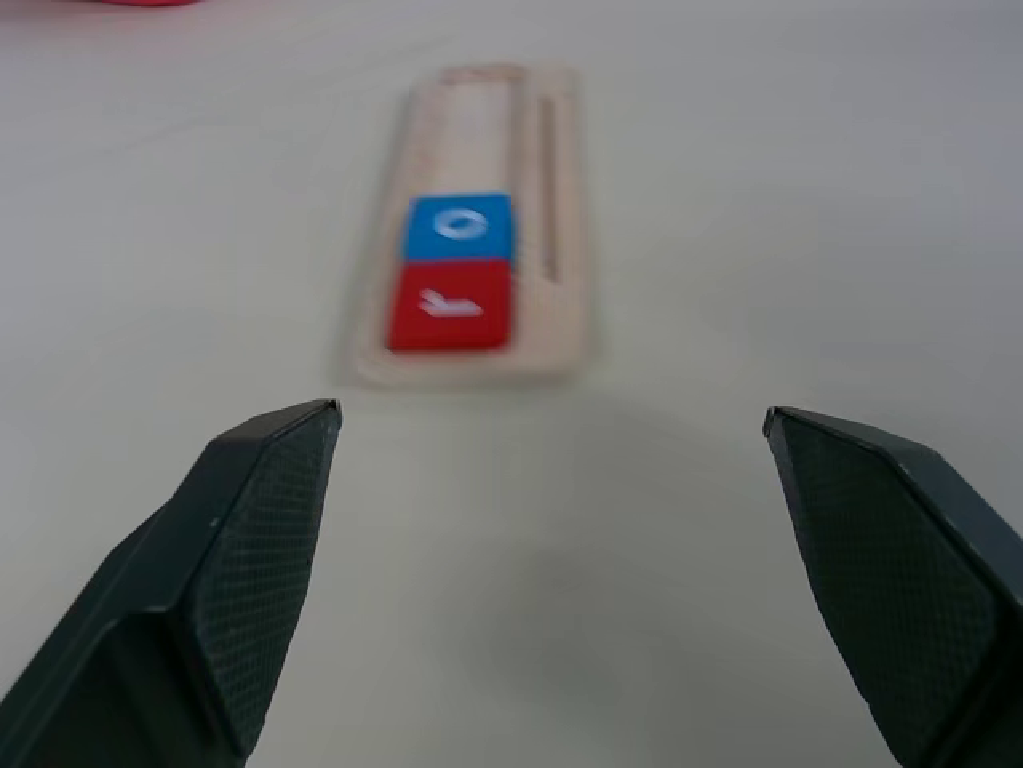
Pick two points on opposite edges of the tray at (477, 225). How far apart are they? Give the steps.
True span ≈ 6.9 cm
Edge pixels: (371, 227), (588, 223)
Span in pixels = √((588 − 371)² + (227 − 223)²) = 217 px
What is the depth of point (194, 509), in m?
0.064
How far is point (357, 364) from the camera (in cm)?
16.6
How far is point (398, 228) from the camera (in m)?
0.201
